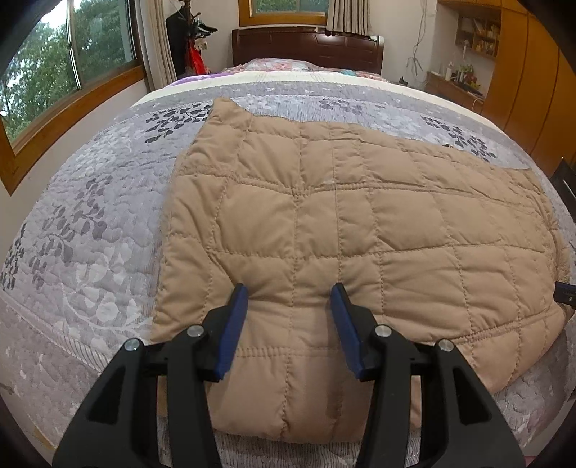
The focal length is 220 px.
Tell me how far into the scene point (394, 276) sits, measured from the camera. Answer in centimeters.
The depth at point (394, 276) is 11.6cm.
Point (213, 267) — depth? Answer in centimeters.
Point (213, 267) sits 11.8cm from the camera.
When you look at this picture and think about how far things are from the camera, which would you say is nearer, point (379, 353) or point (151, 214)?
Of point (379, 353) and point (151, 214), the camera is closer to point (379, 353).
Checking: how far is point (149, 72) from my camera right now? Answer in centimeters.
Measured from the camera, point (149, 72) is 114.4cm away.
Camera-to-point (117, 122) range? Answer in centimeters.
By my estimate, point (117, 122) is 36.2cm from the camera.
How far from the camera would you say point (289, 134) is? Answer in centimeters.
The distance from the camera to point (289, 134) comes out to 19.2cm.
